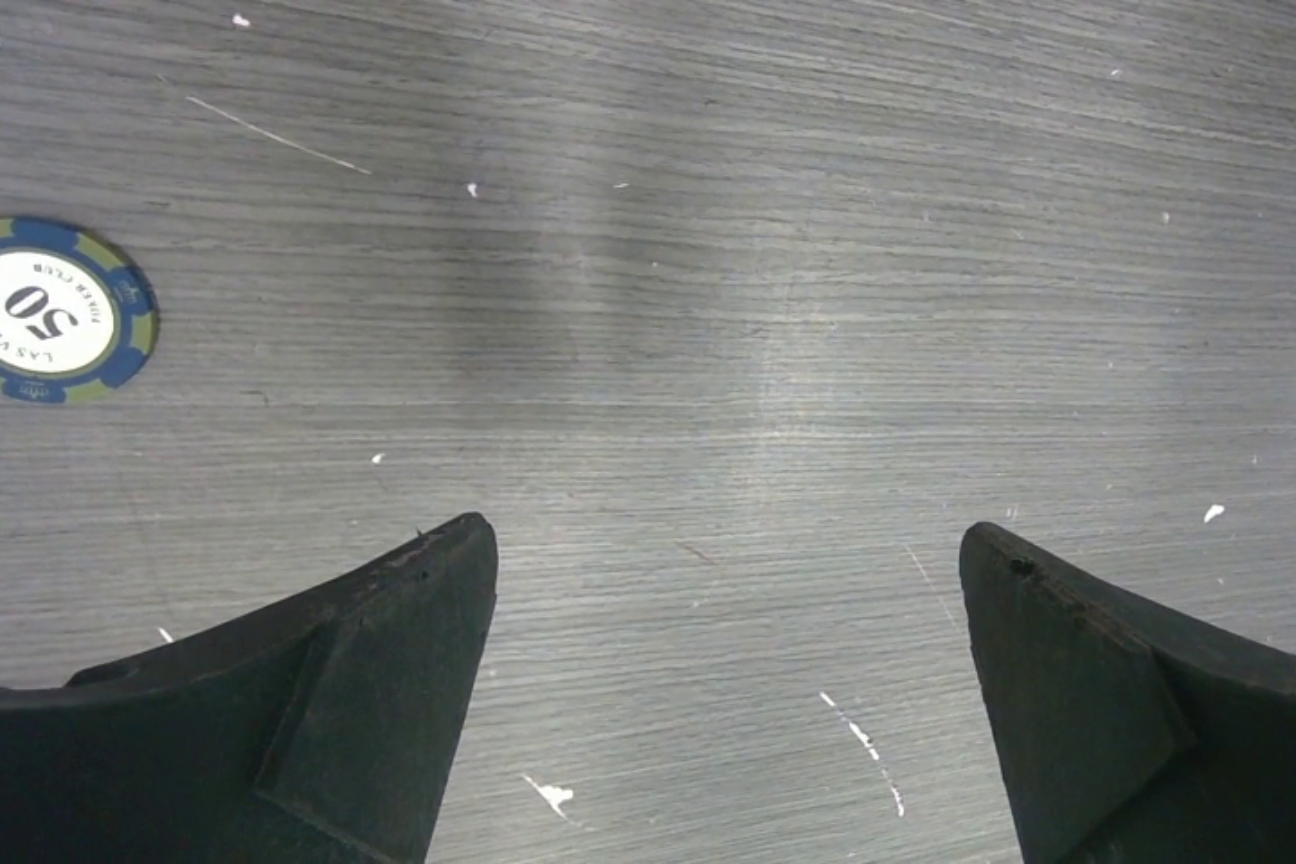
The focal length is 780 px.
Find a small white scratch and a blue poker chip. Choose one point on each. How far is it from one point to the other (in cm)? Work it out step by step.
Small white scratch: at (195, 99), depth ≈ 16.6 cm
Blue poker chip: at (67, 315), depth ≈ 16.8 cm
Offset across the image ≈ 5.5 cm
Depth offset = 16.8 - 16.6 = 0.2 cm
Total distance = sqrt(offset across the image^2 + depth offset^2) = sqrt(5.5^2 + 0.2^2) = 5.5 cm
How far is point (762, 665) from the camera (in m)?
0.266
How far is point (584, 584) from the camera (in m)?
0.233
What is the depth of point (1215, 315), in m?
0.288
